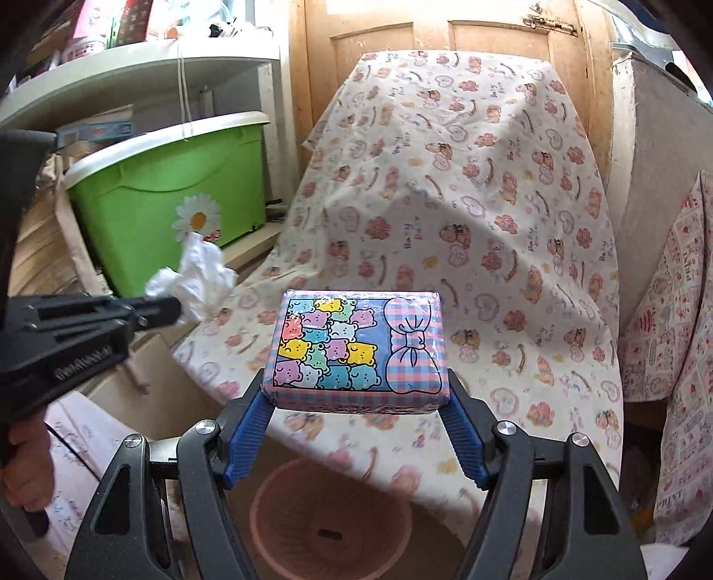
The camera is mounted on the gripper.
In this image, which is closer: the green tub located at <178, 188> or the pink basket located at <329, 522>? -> The green tub
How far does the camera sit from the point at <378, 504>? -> About 44.5 centimeters
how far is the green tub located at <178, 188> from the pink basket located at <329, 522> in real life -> About 71.4 centimeters
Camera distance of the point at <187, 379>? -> About 44.8 centimeters
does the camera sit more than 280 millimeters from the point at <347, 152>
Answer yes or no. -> Yes
